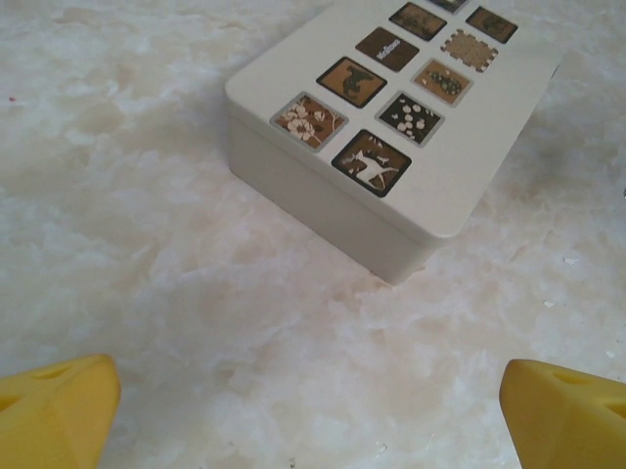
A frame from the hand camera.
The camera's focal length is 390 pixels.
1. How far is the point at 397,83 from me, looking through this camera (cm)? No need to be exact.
Looks like 27 cm.
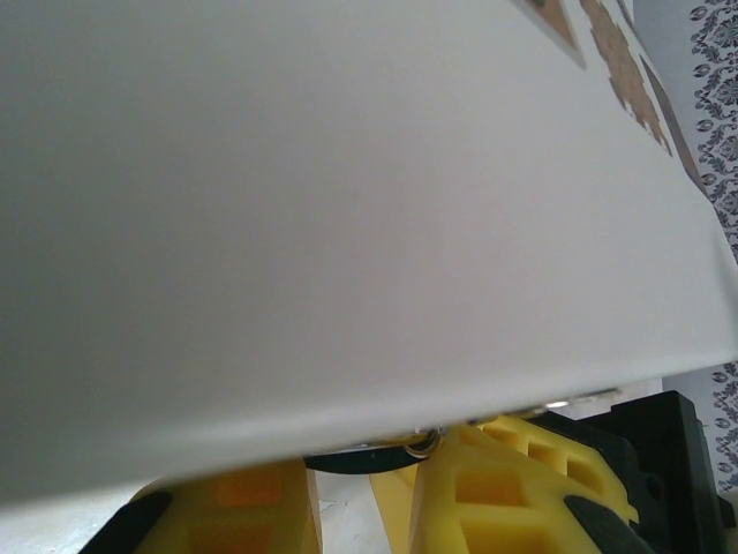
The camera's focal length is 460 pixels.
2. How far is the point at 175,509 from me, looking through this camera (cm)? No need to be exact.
Looks like 6 cm.
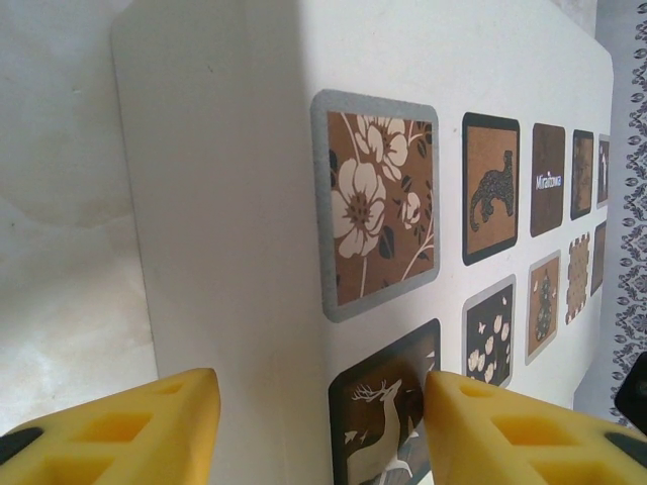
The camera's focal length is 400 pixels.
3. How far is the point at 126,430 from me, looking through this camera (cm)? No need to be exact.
Looks like 7 cm.
